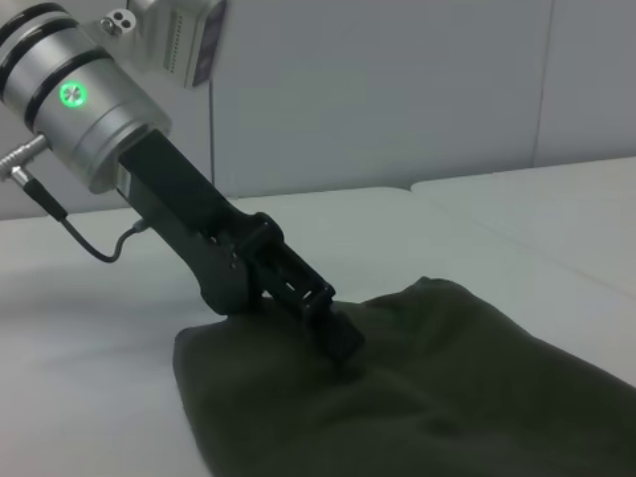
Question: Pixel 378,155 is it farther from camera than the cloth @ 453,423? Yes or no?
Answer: yes

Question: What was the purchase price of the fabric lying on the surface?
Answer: The price of the fabric cannot be determined from the photograph.

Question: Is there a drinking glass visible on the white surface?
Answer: No, there is no drinking glass visible on the surface.

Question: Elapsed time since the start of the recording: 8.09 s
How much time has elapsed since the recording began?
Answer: The elapsed time since the recording began is 8.09 s.

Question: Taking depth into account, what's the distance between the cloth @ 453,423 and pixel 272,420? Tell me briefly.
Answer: Around 91 mm, point to point.

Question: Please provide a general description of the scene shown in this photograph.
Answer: A silver robotic arm with a black gripper reaches down to a dark green piece of fabric. The fabric lies on a white surface, and pale grey panels stand in the background. A small ring on the arm glows green.

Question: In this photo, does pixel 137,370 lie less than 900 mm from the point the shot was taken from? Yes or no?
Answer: yes

